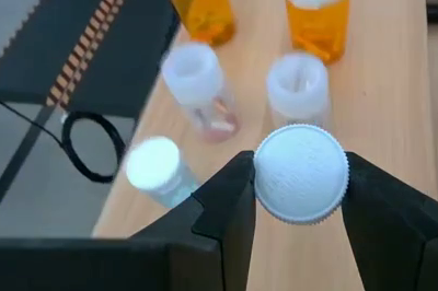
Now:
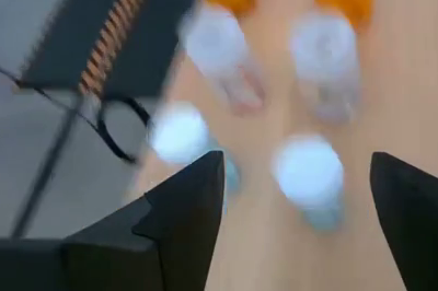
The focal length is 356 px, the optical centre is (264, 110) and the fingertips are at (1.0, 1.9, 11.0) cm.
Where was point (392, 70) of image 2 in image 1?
[360, 106]
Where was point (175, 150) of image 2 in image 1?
[147, 175]
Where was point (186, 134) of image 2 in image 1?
[159, 160]
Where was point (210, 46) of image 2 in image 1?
[188, 77]
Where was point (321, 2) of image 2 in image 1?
[296, 37]
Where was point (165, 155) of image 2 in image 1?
[136, 180]
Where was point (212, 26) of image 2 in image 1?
[191, 57]
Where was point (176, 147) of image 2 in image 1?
[149, 172]
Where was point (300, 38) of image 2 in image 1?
[275, 73]
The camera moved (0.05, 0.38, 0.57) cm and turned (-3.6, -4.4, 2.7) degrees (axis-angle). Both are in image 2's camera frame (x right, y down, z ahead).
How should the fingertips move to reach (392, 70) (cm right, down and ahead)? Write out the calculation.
Match in image 1: (360, 106)
Lens distortion: small
Without the rotation = (360, 106) rotated by (3.6, 4.4, -2.7) degrees = (390, 78)
Shift in y = 78 - 70 = 8 px, too small to triangulate
Depth ≈ 21.6 cm
Right of the camera = (x - centre x) · depth / focal length = (392 - 264) · 21.6 / 356 = 7.8 cm
Down from the camera = (y - centre y) · depth / focal length = (70 - 110) · 21.6 / 356 = -2.4 cm
From the fingertips = (right, down, depth) - fingertips = (7.8, -2.4, 21.6) - (1.0, 1.9, 11.0) = (6.8, -4.3, 10.6) cm
Between the fingers? no
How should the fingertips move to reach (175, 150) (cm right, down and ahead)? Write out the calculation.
Match in image 1: (147, 175)
Lens distortion: small
Without the rotation = (147, 175) rotated by (3.6, 4.4, -2.7) degrees = (180, 156)
Shift in y = 156 - 150 = 6 px, too small to triangulate
Depth ≈ 15.6 cm
Right of the camera = (x - centre x) · depth / focal length = (175 - 264) · 15.6 / 356 = -3.9 cm
Down from the camera = (y - centre y) · depth / focal length = (150 - 110) · 15.6 / 356 = 1.8 cm
From the fingertips = (right, down, depth) - fingertips = (-3.9, 1.8, 15.6) - (1.0, 1.9, 11.0) = (-4.9, -0.1, 4.6) cm
Between the fingers? no
